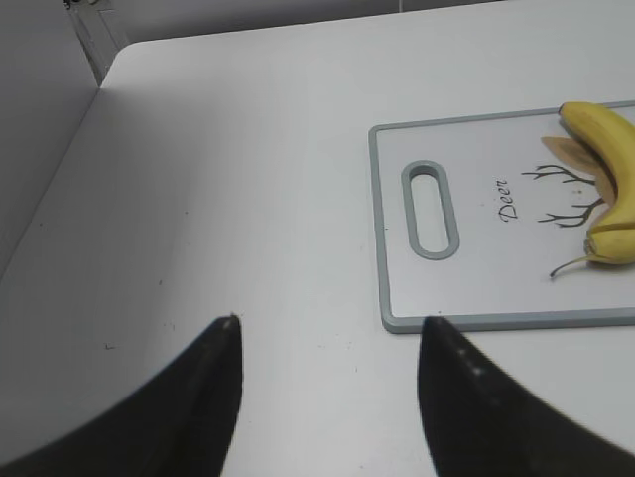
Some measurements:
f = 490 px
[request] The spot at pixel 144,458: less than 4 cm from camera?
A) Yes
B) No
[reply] B
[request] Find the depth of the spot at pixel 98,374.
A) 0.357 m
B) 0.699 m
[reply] A
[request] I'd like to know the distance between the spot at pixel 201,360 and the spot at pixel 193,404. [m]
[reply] 0.011 m
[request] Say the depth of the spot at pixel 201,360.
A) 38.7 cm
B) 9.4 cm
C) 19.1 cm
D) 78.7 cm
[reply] B
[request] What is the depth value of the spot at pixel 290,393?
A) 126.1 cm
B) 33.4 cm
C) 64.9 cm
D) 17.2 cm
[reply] B
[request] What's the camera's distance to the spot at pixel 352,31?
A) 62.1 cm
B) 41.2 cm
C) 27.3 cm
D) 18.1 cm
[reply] A
